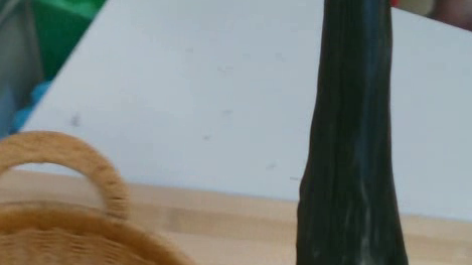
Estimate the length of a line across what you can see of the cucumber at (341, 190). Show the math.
Physical span ≈ 2.4 cm
Opposite edges: (299, 193), (394, 187)
Span in pixels = √((394 − 299)² + (193 − 187)²) = 95 px
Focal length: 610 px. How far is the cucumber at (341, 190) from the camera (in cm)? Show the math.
Depth = focal length × physical span ÷ span in pixels = 610 × 2.4 ÷ 95 = 15.4 cm
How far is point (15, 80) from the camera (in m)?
0.892
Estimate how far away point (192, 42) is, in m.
0.636
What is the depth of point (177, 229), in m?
0.505
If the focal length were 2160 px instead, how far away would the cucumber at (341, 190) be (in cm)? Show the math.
Depth = focal length × physical span ÷ span in pixels = 2160 × 2.4 ÷ 95 = 54.6 cm
